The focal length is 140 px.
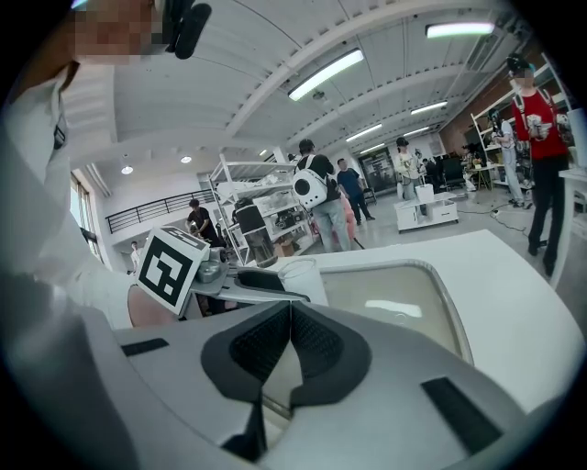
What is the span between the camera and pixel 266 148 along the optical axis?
10.720 feet

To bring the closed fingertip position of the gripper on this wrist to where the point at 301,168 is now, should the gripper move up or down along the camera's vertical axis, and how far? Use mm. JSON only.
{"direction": "up", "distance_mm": 864}

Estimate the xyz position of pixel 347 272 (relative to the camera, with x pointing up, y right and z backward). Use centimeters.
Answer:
(-8.0, 11.3, -26.9)

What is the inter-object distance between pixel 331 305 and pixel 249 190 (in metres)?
2.100

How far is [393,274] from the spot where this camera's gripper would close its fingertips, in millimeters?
205

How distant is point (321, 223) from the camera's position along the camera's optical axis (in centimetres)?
178.6

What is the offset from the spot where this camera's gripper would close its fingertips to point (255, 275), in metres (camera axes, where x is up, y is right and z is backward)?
(-0.013, -0.050, -0.100)

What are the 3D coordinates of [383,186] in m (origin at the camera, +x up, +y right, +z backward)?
(1.991, 3.922, -5.174)

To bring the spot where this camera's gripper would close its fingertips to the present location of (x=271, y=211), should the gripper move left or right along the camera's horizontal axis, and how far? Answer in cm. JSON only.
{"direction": "left", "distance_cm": 35.4}

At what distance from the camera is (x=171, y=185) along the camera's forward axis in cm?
581.5

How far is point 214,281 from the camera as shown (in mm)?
142

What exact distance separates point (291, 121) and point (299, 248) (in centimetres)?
300.8

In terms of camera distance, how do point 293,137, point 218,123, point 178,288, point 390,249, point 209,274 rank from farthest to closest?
point 293,137
point 218,123
point 390,249
point 209,274
point 178,288

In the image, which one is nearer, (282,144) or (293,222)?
(293,222)

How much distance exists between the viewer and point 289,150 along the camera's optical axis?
13.223 feet

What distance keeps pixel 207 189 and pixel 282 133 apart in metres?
6.490

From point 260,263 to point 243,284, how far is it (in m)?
0.305

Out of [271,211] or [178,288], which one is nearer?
[178,288]

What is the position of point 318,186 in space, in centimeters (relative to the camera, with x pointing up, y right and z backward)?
(50.8, 28.8, -146.4)

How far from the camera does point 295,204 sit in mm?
2735

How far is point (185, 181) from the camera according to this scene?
6.465 meters

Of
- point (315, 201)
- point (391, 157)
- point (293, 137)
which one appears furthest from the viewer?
point (391, 157)

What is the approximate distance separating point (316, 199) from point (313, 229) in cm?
219.7

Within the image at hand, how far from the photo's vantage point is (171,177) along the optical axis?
19.105 ft

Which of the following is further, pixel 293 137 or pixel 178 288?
pixel 293 137

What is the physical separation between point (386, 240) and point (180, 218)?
8.625 metres

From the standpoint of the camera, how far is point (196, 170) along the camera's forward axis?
7001 mm
